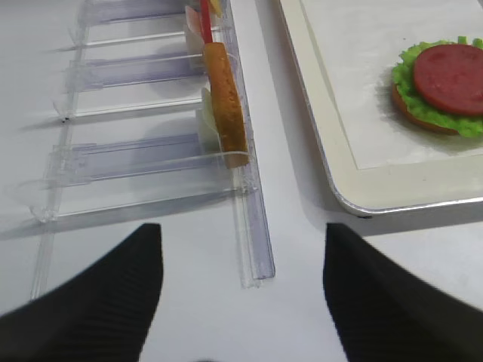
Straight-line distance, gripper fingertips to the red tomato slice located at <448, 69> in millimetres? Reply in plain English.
The separation between the fingertips and the red tomato slice located at <448, 69> measures 306 mm.
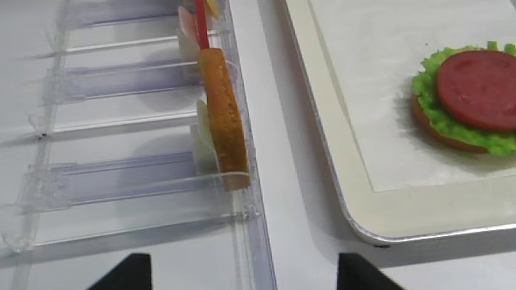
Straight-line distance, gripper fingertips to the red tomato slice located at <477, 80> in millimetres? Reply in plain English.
The separation between the fingertips and the red tomato slice located at <477, 80> measures 305 mm.
